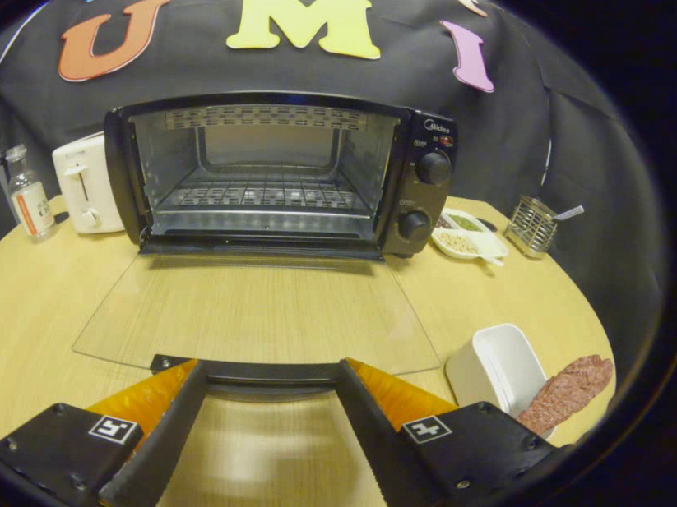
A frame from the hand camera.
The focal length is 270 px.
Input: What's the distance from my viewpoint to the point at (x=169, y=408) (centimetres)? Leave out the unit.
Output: 7.3
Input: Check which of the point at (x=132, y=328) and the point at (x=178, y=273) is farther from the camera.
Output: point at (x=178, y=273)
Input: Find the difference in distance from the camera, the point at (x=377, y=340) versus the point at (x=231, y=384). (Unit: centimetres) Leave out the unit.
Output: 8.6
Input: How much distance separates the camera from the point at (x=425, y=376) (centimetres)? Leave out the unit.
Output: 19.1
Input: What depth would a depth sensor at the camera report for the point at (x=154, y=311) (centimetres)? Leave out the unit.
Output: 19.8
